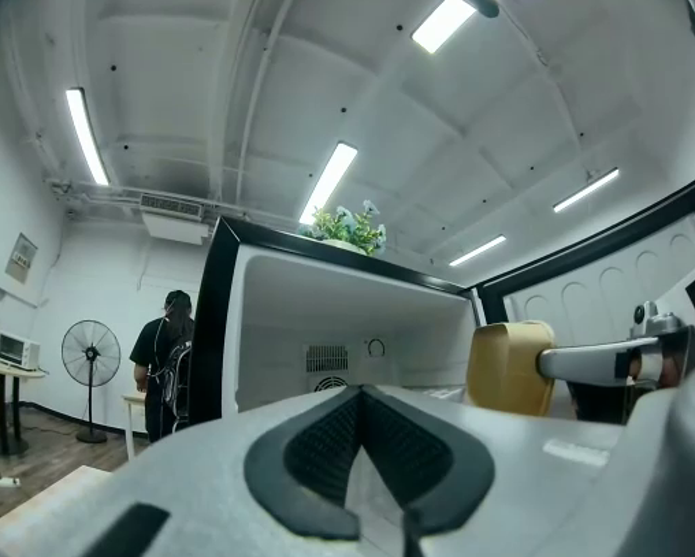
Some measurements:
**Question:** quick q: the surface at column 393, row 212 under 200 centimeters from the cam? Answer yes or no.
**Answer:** No.

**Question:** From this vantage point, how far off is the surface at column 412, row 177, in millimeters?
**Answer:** About 2975 millimeters.

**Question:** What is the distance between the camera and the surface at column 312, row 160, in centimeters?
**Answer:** About 259.7 centimeters.

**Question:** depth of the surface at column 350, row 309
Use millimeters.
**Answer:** About 304 millimeters.

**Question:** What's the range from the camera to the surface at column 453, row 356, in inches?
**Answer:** About 13.4 inches.

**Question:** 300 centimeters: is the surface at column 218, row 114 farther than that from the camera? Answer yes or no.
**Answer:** No.

